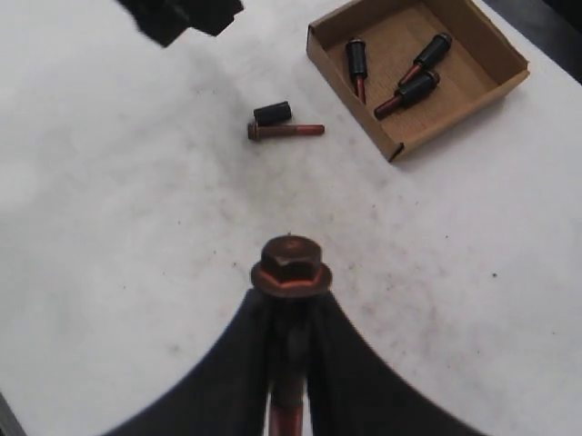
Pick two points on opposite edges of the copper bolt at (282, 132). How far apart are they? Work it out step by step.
Physical size ~ 7.3 cm
Opposite edges: (247, 132), (324, 132)
Apparent size = 324 - 247 = 77 px
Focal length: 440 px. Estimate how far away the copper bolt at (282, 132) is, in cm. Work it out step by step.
Distance = focal length * physical size / apparent size = 440 * 7.3 / 77 = 41.7 cm
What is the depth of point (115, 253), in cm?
38.8
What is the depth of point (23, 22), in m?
0.464
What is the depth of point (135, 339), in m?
0.365
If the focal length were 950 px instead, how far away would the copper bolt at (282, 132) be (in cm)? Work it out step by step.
Distance = focal length * physical size / apparent size = 950 * 7.3 / 77 = 90.1 cm
